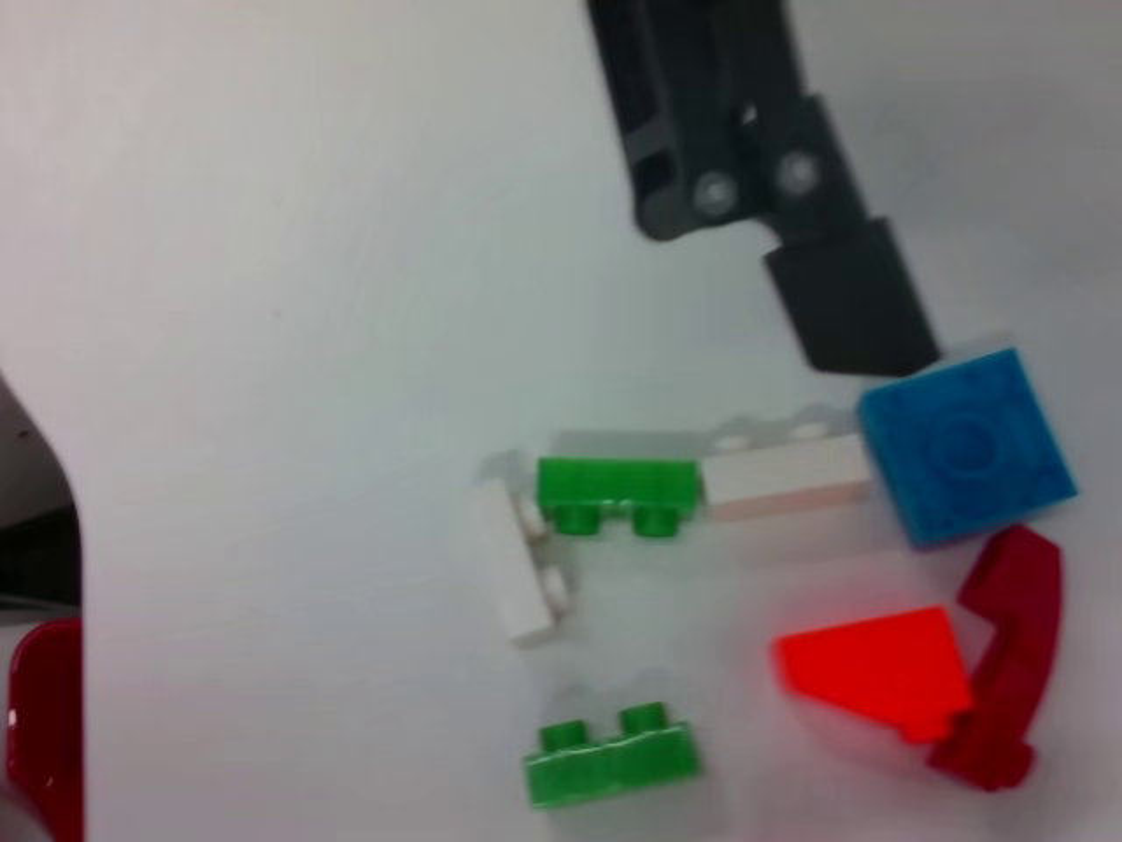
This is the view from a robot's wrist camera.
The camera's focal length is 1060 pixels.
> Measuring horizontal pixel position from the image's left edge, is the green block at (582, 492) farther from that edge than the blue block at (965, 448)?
No
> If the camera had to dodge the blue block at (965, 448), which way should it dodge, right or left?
Left
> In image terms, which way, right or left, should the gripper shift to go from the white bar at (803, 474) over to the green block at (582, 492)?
Left
